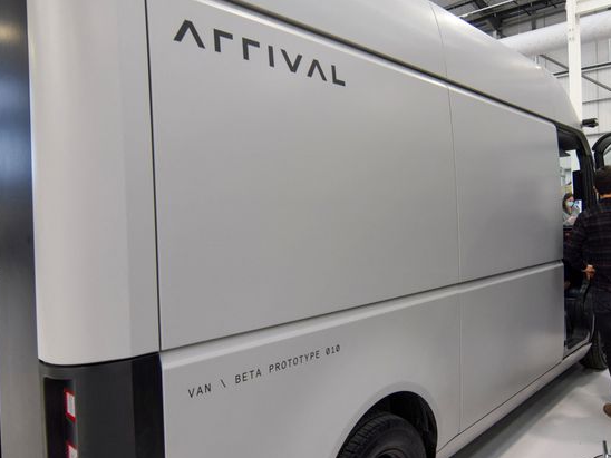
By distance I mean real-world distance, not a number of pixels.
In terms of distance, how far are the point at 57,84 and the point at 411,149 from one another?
1257 millimetres

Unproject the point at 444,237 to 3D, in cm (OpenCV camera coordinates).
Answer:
(60, 4, 201)

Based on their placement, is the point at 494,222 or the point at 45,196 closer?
the point at 45,196

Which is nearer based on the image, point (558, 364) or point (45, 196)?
point (45, 196)

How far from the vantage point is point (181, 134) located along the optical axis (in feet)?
3.82

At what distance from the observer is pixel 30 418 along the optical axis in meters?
1.20

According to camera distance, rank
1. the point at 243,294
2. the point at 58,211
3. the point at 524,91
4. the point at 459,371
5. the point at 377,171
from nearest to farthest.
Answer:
the point at 58,211, the point at 243,294, the point at 377,171, the point at 459,371, the point at 524,91

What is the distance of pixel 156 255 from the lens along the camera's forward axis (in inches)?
43.9

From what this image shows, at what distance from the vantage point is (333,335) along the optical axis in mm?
1536

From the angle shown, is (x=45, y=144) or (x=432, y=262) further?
(x=432, y=262)

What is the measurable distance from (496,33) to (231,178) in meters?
16.0

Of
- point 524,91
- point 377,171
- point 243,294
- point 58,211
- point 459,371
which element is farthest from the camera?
point 524,91

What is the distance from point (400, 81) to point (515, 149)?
1095 mm

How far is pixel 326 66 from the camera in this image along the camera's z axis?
1518 millimetres

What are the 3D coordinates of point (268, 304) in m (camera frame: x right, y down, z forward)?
(-0.10, 0.22, 1.35)

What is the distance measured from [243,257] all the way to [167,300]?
234 mm

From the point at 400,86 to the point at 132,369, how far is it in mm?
1358

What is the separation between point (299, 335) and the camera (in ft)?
4.70

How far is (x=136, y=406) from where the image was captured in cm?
110

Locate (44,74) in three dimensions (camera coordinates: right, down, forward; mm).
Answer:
(-557, -331, 1036)

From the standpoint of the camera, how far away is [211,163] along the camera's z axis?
1.22m

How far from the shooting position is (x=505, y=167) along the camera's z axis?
2447 millimetres

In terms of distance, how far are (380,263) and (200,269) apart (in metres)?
0.74
